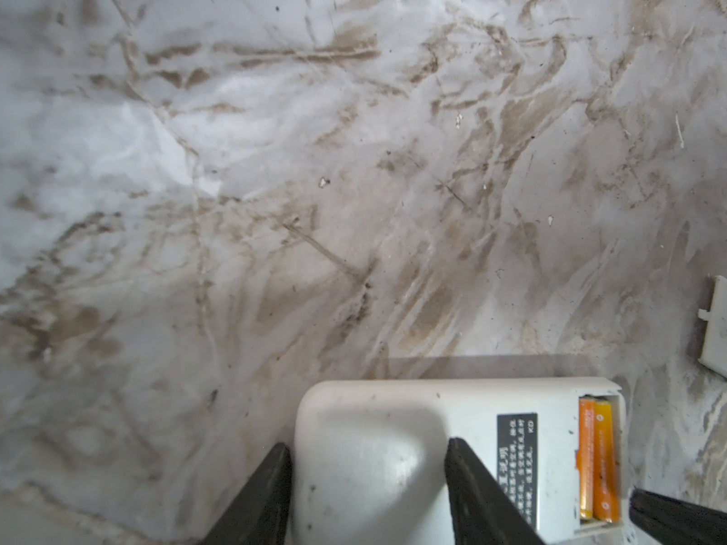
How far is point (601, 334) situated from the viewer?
142 mm

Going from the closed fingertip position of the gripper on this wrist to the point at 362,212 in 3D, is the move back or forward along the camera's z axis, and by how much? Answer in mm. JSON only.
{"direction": "forward", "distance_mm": 22}

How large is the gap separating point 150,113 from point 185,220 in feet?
0.11

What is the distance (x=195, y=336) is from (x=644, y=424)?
204 millimetres

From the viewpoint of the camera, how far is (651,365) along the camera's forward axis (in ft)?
0.49

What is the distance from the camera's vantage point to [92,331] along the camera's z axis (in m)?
0.09

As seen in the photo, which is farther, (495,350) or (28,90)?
(495,350)

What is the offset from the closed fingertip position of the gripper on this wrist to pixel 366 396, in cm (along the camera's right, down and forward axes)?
(0.1, -1.9, 0.2)

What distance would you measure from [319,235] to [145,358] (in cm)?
6.3

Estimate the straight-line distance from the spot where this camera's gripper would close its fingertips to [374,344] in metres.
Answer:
0.04

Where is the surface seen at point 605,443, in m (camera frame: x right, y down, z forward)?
(0.095, 0.063, 0.116)

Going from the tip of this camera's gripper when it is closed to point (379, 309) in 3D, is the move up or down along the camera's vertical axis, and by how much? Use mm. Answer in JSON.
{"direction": "up", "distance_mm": 42}

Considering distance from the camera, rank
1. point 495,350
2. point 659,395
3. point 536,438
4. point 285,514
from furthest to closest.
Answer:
point 659,395 → point 495,350 → point 536,438 → point 285,514

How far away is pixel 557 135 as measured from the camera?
0.14 metres

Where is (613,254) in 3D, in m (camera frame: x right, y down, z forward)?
(0.123, -0.008, 0.149)

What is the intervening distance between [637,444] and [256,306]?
18.6 cm

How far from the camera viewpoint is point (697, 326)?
6.43 inches

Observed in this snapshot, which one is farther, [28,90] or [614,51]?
[614,51]

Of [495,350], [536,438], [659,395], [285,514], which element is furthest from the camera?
[659,395]

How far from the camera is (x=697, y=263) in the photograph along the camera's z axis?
6.60 inches

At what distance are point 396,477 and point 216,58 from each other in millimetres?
137

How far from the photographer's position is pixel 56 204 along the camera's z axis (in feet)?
0.29

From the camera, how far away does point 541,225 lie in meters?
0.14

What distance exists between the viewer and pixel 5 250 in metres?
0.08

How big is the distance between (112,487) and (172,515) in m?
0.02

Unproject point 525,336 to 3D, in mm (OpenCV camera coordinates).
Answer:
(69, 26, 130)

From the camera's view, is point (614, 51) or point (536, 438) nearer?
point (536, 438)
